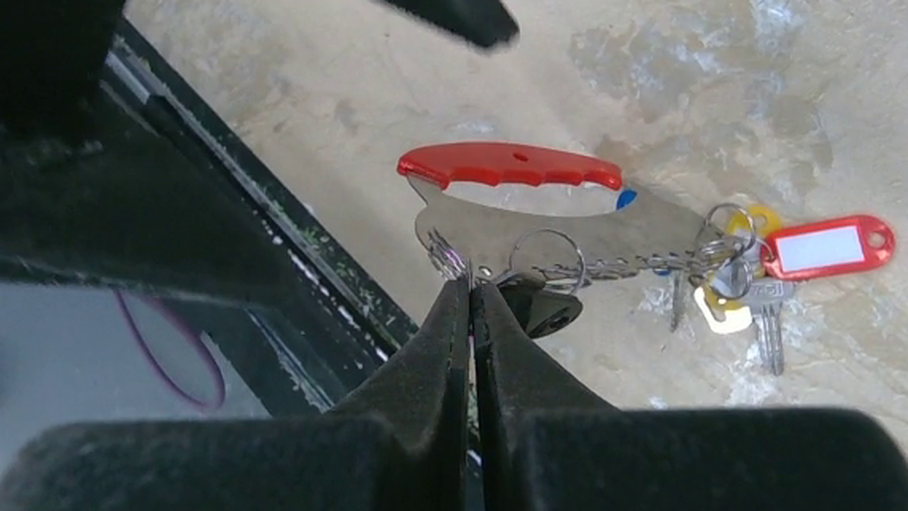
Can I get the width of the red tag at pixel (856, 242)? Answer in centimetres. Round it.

2 cm

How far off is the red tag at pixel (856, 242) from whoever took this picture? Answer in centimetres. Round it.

25 cm

